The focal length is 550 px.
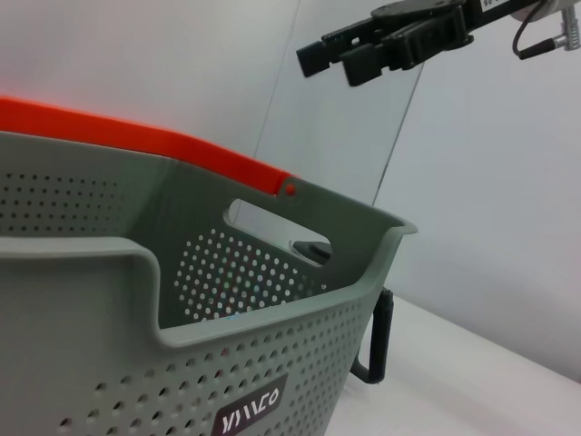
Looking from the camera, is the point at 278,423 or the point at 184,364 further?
the point at 278,423

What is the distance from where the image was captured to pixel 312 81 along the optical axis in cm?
67.2

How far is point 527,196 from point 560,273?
0.124m

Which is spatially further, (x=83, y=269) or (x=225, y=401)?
(x=225, y=401)

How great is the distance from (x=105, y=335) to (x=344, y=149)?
0.665 meters

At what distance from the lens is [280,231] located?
0.738 meters

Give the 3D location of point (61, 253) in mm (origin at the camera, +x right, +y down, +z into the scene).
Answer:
(-56, 8, 141)

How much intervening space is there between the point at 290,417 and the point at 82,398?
0.165 m

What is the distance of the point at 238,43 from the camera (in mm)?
545

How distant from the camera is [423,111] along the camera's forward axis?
3.032ft

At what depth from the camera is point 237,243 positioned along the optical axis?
49.4cm

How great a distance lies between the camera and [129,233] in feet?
1.649

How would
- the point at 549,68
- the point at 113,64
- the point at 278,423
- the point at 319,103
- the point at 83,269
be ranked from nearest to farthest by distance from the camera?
the point at 83,269 < the point at 278,423 < the point at 113,64 < the point at 319,103 < the point at 549,68

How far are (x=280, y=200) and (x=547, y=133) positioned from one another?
1.801ft

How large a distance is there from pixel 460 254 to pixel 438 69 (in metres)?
0.305

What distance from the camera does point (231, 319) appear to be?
8.80 inches

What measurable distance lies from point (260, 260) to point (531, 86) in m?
0.585

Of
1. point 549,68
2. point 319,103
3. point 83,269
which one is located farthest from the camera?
point 549,68

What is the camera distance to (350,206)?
0.433 meters

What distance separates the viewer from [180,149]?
19.82 inches

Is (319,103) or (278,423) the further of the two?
(319,103)

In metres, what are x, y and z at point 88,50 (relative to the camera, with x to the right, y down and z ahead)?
(-0.147, -0.128, 0.418)

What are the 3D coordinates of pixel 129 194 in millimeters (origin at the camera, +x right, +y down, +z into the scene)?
(-136, -23, 486)
